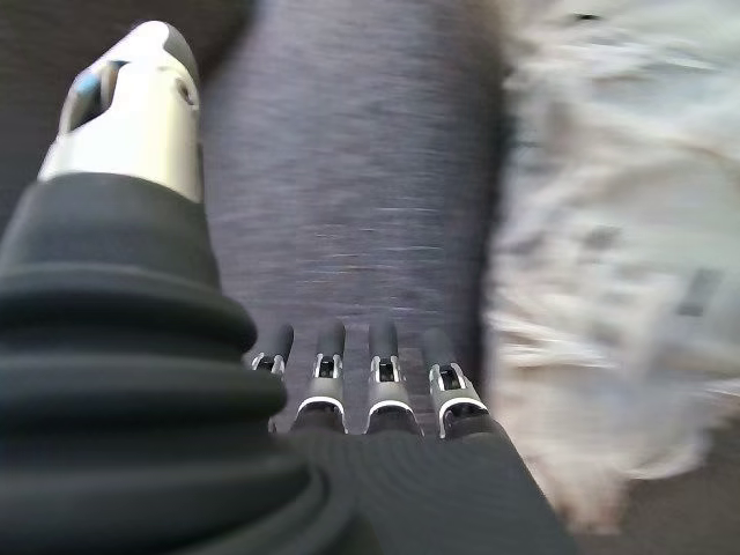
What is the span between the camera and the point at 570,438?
0.174 metres

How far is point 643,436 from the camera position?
6.76 inches

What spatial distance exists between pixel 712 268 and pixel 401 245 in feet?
0.468

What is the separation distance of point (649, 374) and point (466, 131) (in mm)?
159

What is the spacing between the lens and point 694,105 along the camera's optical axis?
16.6 centimetres

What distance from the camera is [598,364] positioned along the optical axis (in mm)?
174

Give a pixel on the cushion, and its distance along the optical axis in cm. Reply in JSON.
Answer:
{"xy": [614, 278], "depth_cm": 17.5}

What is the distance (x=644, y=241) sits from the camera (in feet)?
0.563

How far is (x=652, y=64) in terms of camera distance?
0.173 m

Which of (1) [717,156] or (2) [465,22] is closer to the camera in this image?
(1) [717,156]

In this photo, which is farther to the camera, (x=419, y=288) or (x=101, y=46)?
(x=101, y=46)

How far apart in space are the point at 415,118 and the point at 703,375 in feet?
0.639

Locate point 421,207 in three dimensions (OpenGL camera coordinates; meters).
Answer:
(0.048, 0.031, -0.216)

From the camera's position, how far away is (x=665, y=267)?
0.557 feet

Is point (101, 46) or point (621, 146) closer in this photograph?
point (621, 146)

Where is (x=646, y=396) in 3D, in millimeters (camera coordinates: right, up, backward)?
(142, -64, -172)

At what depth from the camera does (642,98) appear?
6.84 inches

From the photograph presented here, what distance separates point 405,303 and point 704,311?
0.137 meters
